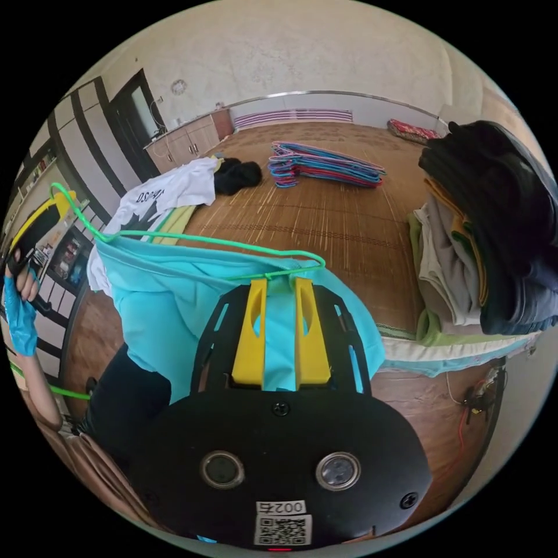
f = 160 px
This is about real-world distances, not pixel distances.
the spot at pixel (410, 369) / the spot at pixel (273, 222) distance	47.6 cm
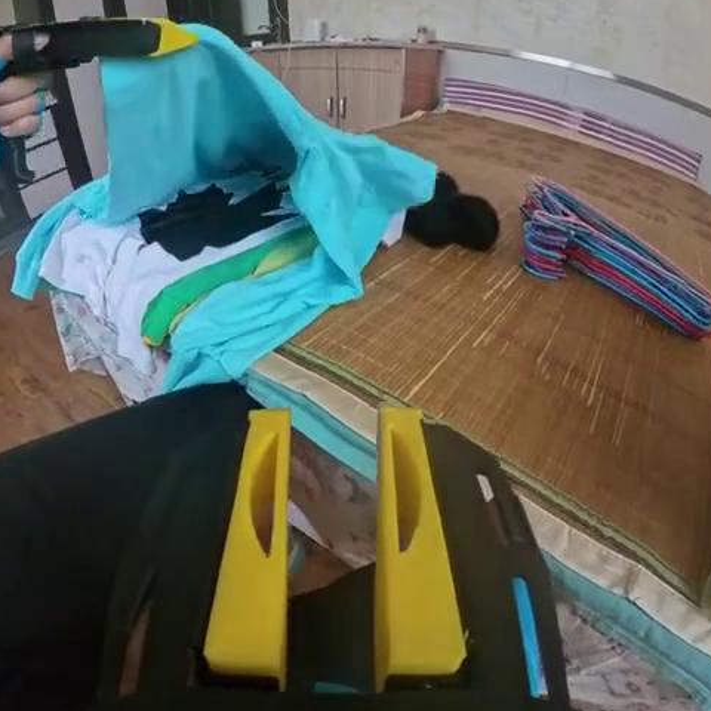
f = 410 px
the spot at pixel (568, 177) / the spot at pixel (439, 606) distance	163.4 cm
